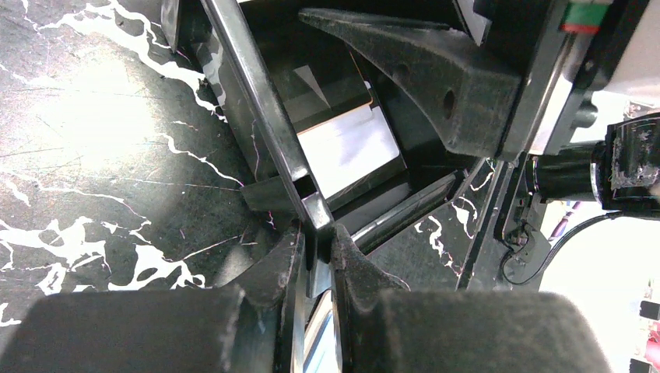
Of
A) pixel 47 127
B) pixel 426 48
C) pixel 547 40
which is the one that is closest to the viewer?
pixel 547 40

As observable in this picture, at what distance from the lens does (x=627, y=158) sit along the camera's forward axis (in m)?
0.283

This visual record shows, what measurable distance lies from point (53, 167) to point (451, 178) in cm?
20.0

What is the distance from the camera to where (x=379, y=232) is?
0.166m

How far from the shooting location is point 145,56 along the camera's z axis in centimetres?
16.7

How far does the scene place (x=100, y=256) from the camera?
0.513 ft

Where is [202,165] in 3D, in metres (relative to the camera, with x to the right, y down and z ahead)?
(-0.066, -0.013, 0.182)

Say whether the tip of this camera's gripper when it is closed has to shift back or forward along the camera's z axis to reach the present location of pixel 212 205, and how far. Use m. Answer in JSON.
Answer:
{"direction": "forward", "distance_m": 0.035}

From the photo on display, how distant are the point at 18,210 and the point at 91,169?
0.103 feet

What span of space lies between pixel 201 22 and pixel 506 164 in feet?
1.053

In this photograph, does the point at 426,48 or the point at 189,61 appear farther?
the point at 189,61

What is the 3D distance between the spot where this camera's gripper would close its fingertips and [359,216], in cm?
3.7

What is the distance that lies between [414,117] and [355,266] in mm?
145

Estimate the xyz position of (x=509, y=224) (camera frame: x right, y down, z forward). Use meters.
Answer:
(0.192, 0.036, 0.346)

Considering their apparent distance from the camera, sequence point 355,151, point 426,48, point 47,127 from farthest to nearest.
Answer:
point 355,151
point 47,127
point 426,48

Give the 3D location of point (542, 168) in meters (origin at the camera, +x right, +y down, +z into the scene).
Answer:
(0.231, -0.023, 0.353)

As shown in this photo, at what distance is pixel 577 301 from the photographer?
1.491ft

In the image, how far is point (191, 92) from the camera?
179 mm

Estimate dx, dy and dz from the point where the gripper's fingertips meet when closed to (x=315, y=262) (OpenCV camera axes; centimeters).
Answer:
(-0.1, 1.0, -2.2)

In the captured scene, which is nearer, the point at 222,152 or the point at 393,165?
the point at 222,152

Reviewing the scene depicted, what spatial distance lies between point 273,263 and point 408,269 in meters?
0.195

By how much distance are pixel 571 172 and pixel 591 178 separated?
0.017 m

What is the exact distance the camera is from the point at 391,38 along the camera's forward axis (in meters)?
0.119

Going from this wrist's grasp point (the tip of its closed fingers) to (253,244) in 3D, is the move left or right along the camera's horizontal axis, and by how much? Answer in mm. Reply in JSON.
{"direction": "left", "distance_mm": 39}

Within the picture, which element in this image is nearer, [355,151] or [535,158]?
[355,151]

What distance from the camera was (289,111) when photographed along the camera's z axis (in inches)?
7.78

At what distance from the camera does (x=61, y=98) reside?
0.148 metres
